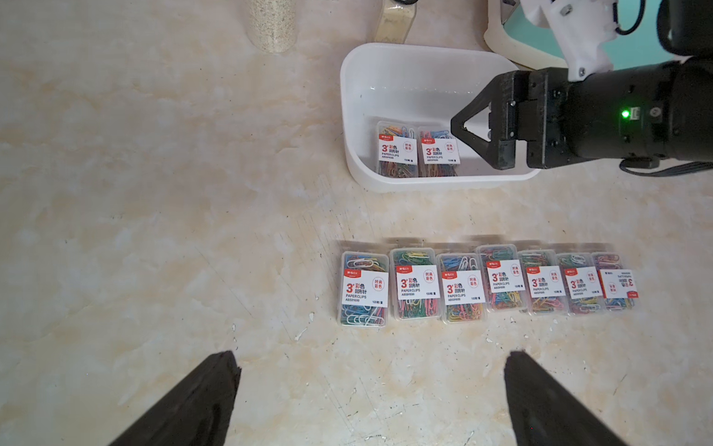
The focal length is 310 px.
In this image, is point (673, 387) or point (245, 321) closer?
point (245, 321)

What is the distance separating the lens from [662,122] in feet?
0.562

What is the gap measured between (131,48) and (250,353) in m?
0.348

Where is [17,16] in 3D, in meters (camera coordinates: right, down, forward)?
(-0.375, -0.214, 0.334)

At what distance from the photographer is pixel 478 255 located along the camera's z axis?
0.355 m

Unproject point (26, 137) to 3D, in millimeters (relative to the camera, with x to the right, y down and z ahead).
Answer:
(-329, -80, 310)

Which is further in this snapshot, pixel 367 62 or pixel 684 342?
pixel 684 342

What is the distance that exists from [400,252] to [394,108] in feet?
0.595

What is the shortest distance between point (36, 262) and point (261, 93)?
0.867ft

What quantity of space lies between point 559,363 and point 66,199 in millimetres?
546

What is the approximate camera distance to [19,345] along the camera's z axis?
0.903ft

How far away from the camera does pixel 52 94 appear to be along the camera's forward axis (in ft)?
1.060

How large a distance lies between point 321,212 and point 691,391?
1.620 ft

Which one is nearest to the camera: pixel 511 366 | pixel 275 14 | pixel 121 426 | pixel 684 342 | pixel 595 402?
pixel 511 366

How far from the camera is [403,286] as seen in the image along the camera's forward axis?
0.324 m

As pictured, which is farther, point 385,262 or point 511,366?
point 385,262

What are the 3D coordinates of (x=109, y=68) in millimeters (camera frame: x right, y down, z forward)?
(-276, -162, 340)

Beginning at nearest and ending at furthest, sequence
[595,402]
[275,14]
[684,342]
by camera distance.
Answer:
[275,14], [595,402], [684,342]

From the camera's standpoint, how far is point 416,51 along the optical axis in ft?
1.164

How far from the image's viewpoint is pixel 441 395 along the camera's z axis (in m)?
0.331

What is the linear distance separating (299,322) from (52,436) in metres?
0.207

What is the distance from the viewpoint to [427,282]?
0.330 m

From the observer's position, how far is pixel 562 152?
0.216m
